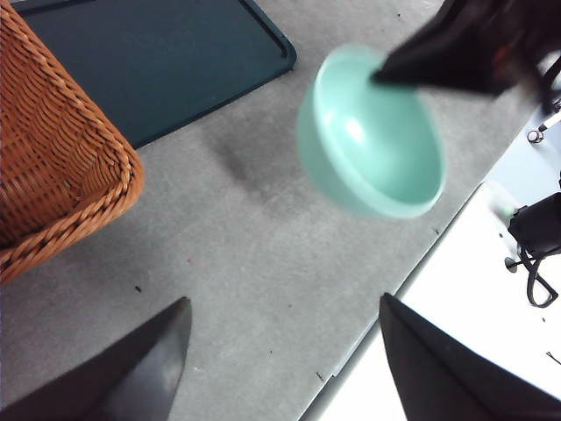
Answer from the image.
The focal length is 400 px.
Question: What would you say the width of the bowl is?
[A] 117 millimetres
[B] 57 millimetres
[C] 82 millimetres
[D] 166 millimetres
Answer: A

